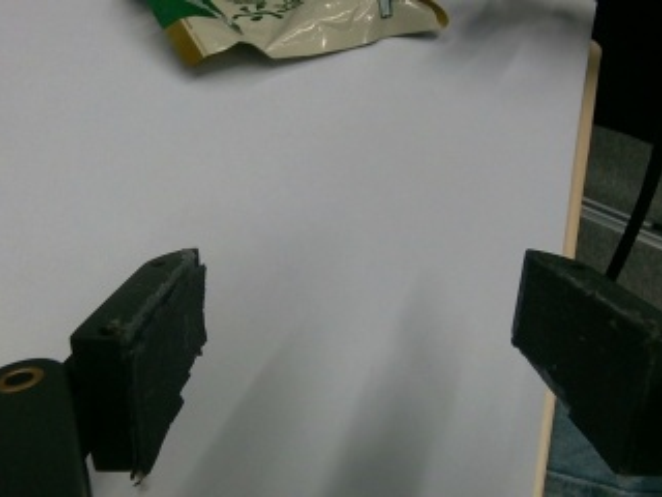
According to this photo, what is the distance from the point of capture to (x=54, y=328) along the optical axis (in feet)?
0.43

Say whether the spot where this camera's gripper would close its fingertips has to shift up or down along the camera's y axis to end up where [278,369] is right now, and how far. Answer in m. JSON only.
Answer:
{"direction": "down", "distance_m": 0.029}

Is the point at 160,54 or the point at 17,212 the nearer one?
the point at 17,212

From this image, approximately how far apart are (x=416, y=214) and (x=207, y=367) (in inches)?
4.12

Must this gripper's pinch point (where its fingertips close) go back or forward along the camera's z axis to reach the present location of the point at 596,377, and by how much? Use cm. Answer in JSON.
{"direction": "back", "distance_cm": 3.8}

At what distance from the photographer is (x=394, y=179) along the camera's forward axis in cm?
20.2

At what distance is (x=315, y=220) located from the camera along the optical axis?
178mm

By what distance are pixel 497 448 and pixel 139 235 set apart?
13.6 centimetres

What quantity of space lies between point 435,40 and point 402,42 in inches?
1.05

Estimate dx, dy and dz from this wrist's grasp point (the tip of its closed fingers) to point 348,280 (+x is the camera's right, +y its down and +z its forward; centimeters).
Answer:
(-0.1, 0.4, 4.8)

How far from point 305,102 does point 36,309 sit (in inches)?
6.05

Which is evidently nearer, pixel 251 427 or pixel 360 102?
pixel 251 427

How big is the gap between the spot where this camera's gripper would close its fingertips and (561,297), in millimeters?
47

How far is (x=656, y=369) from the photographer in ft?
0.22

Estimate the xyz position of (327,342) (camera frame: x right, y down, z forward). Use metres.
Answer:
(-0.001, 0.030, 0.144)

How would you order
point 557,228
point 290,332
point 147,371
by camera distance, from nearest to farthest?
point 147,371, point 290,332, point 557,228

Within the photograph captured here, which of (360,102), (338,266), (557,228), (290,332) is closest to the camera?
(290,332)

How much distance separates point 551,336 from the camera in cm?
8.6

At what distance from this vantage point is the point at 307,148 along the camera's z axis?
0.21m

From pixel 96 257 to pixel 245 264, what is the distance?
1.98 inches

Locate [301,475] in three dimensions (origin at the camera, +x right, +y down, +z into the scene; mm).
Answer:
(-8, 60, 118)

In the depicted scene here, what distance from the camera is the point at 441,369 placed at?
145 millimetres

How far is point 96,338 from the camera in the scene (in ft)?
0.21

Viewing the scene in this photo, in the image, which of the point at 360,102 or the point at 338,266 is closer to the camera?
the point at 338,266

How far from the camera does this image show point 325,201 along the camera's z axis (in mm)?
185

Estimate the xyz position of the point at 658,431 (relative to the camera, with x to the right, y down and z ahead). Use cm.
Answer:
(4.9, 2.8, 6.8)

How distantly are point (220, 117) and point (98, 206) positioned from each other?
73 millimetres
